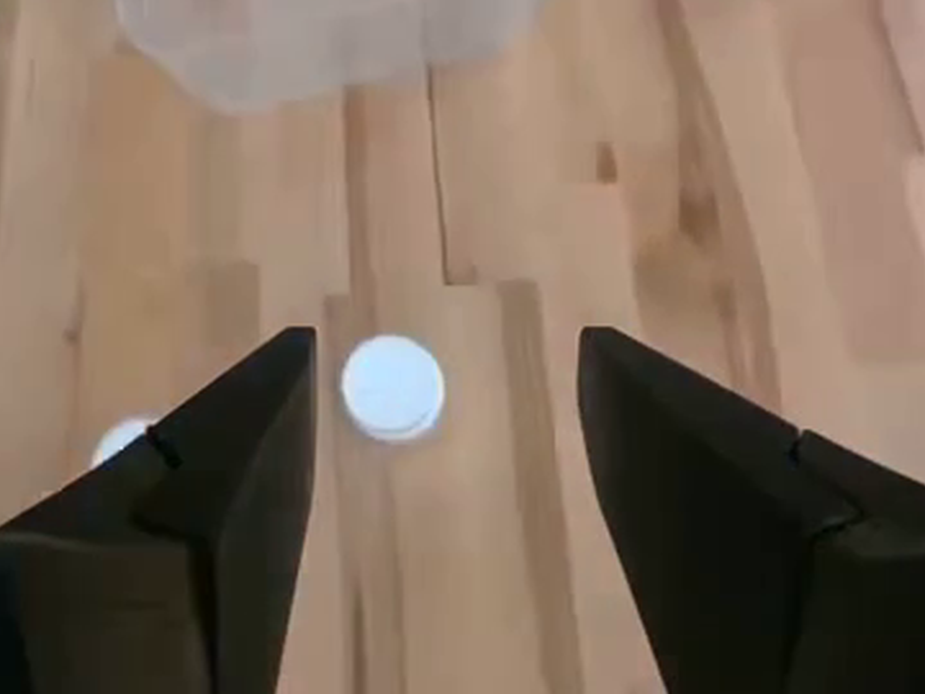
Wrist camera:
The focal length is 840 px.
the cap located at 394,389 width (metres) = 0.038
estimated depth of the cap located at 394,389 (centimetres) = 31.3
